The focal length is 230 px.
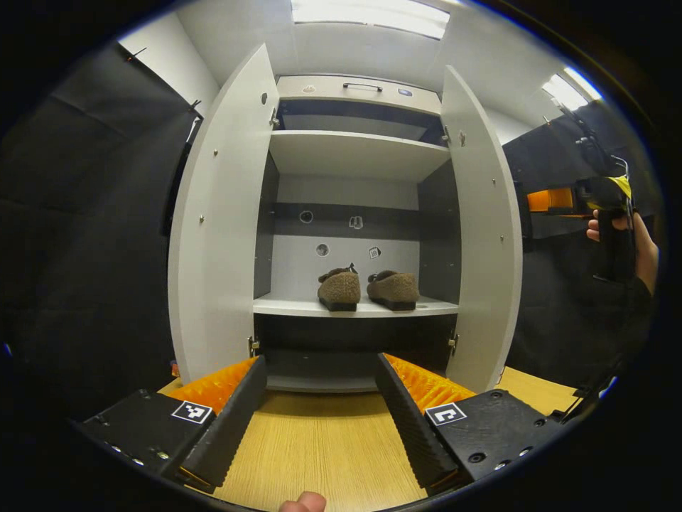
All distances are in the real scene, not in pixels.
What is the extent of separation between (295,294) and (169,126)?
1070 mm

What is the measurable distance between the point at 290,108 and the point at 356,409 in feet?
3.322

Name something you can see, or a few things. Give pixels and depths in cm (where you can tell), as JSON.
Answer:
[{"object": "drawer", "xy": [361, 88], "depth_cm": 52.7}, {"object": "wooden table", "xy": [317, 447]}]

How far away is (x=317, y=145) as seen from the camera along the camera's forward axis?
0.549 meters

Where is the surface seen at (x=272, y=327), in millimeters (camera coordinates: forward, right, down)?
(668, -217, 259)

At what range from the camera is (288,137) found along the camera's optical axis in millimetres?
507

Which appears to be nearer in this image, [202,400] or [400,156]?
[202,400]

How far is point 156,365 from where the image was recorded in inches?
24.66

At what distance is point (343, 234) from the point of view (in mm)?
739

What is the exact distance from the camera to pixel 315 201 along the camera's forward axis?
2.397ft

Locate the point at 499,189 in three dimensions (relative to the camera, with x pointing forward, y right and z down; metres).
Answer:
(0.340, 0.306, -0.144)

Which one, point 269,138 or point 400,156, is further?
point 400,156

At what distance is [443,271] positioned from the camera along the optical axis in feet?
1.907

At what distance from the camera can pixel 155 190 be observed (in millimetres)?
693

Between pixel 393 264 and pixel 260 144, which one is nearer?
pixel 260 144

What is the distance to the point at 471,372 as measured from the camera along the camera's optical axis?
0.365 meters

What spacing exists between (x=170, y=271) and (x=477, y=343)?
0.531m

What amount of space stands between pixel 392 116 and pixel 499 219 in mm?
507
